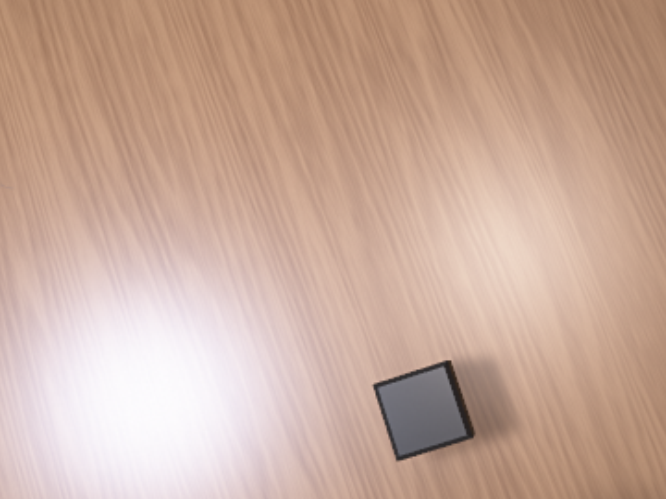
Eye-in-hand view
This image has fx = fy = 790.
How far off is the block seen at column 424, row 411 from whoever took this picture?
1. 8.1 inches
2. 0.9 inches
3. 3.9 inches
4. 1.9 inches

1.

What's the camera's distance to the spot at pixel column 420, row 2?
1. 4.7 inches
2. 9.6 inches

2.

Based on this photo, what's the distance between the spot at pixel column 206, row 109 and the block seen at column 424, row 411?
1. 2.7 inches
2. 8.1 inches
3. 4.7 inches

3.

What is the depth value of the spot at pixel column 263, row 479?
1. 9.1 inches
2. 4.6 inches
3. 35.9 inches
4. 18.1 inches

1.

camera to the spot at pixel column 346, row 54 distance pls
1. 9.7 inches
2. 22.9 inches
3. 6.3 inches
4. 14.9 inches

1.

